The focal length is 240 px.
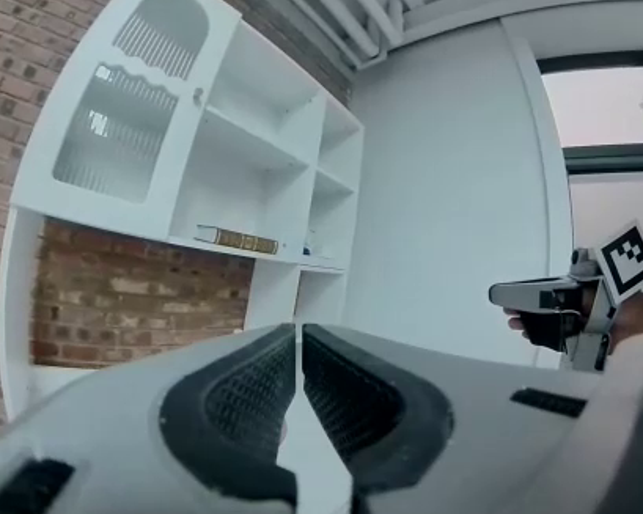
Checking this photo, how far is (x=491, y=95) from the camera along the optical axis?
2.987ft

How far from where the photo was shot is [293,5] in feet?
2.920

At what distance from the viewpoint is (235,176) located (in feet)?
2.526

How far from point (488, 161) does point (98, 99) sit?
4.536 feet

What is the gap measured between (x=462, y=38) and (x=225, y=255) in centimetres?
181.7

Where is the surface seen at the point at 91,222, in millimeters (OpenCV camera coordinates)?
(-395, -42, 300)

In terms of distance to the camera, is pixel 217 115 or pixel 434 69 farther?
pixel 434 69

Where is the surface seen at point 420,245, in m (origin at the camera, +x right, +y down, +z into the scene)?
(0.475, -0.043, 1.115)

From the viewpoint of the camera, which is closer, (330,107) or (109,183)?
(109,183)

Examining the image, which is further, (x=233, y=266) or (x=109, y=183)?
(x=233, y=266)

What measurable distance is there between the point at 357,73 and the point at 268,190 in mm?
1350

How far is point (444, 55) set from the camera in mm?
1051

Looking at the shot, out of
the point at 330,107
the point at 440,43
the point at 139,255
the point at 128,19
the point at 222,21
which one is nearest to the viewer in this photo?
the point at 128,19

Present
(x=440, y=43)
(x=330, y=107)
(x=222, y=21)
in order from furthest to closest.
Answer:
1. (x=440, y=43)
2. (x=330, y=107)
3. (x=222, y=21)

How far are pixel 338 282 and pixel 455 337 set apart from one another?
0.572 meters

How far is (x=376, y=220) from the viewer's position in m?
1.268

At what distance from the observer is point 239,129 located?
527mm

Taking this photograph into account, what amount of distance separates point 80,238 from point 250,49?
776mm

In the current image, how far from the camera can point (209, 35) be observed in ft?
1.230

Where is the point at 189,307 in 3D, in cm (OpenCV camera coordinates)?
(-46.4, 19.5, 78.0)

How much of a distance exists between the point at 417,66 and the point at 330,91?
23.22 inches

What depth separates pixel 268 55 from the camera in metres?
0.571

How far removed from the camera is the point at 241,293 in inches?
37.36
